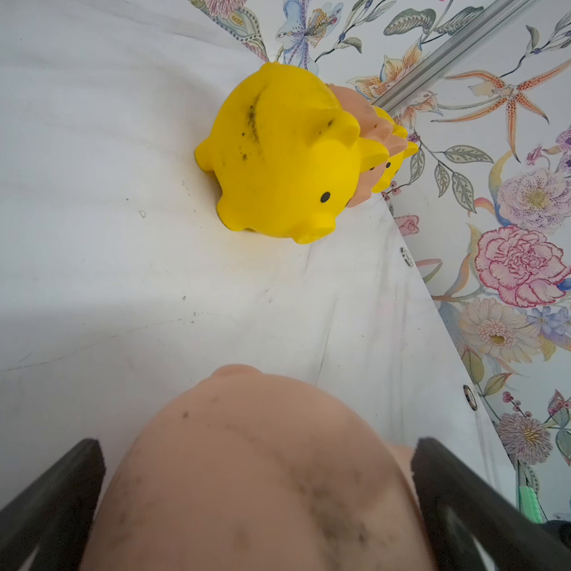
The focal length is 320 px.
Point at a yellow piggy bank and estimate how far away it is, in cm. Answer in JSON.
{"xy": [286, 155], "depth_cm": 19.0}
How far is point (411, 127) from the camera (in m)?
0.721
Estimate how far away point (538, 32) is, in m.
0.585
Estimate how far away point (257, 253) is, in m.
0.255
